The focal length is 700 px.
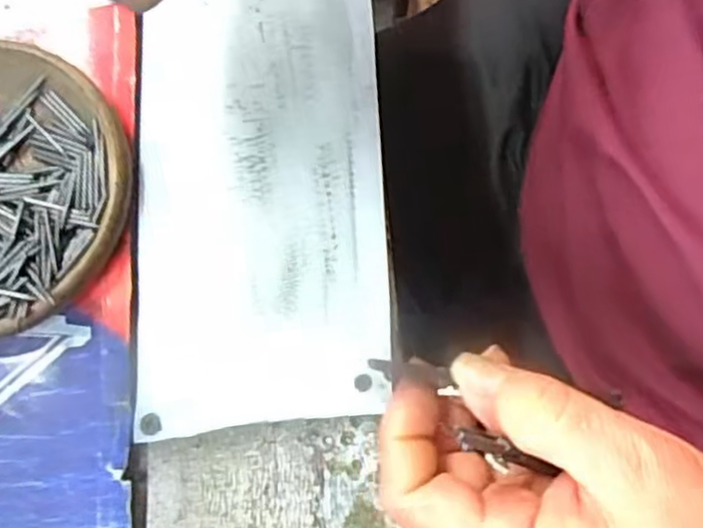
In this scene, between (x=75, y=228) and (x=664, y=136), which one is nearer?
(x=75, y=228)

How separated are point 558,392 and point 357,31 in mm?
167

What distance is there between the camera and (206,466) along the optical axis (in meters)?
0.25

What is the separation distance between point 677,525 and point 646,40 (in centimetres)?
23.1

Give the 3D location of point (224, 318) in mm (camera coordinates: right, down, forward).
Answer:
(-47, 20, 259)

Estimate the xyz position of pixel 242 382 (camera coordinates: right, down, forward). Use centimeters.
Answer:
(-3.9, 4.3, 25.3)

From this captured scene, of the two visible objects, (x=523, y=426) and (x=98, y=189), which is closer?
(x=523, y=426)

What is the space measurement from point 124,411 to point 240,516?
56mm

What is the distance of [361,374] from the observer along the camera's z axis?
252mm

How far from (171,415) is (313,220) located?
0.09 metres

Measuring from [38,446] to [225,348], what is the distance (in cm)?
7.4

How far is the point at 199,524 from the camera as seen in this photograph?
0.25m

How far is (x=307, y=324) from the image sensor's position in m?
0.26

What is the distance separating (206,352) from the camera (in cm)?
25.6

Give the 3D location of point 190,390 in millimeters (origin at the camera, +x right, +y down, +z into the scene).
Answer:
(-58, 46, 253)

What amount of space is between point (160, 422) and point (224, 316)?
4.3 cm

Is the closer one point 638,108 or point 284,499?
point 284,499

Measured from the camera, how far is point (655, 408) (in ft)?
1.04

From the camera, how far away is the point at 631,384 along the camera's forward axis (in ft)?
1.07

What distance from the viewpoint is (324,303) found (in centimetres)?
25.9

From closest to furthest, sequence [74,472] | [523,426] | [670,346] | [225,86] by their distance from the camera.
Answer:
[523,426] < [74,472] < [225,86] < [670,346]

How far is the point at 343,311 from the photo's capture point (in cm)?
25.8

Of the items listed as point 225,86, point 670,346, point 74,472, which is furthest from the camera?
point 670,346
